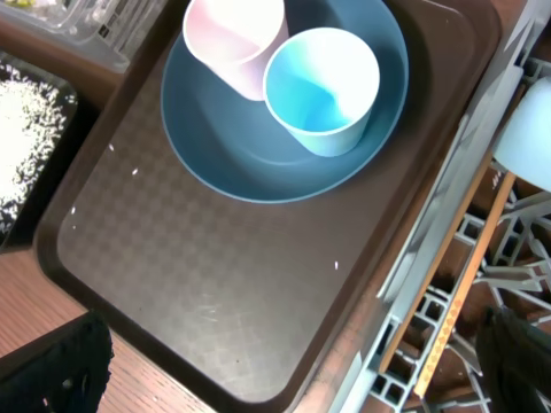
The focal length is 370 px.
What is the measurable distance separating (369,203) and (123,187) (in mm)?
235

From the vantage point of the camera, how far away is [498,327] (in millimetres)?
80

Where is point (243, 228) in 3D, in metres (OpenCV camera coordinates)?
(-0.028, 0.020, 0.331)

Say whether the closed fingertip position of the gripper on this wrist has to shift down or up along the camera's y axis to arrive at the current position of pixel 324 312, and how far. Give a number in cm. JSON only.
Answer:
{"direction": "down", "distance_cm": 5.2}

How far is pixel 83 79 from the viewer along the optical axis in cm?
40.4

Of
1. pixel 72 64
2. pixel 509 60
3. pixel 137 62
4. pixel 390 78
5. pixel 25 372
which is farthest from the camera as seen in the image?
pixel 72 64

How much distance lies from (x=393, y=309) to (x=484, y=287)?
0.118 m

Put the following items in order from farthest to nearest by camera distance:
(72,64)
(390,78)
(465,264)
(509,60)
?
(72,64), (390,78), (465,264), (509,60)

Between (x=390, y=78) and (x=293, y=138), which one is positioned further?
(x=293, y=138)

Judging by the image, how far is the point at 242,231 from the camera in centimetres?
33.1

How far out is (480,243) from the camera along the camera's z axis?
0.264 m

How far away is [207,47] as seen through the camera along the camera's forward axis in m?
0.277

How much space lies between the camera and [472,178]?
203 mm

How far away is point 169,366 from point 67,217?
0.182 metres

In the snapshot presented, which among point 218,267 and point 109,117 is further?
point 109,117

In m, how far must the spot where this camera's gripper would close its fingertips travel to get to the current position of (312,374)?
0.219

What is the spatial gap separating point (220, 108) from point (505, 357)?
1.029 feet

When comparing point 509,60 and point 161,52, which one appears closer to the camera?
point 509,60

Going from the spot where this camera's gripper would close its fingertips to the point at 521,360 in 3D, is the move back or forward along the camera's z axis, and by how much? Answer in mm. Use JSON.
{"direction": "back", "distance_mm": 24}

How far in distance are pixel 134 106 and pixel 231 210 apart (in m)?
0.154

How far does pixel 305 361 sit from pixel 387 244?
0.114m

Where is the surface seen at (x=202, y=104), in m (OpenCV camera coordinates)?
(-0.067, -0.094, 0.344)

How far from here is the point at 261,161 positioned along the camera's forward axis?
1.093ft

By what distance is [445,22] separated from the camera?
315mm

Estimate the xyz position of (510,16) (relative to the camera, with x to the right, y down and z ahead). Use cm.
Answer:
(19.4, -15.7, 29.9)

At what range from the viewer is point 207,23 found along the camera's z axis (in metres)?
0.284

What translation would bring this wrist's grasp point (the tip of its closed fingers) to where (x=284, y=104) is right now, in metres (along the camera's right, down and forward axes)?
(0.004, -0.110, 0.181)
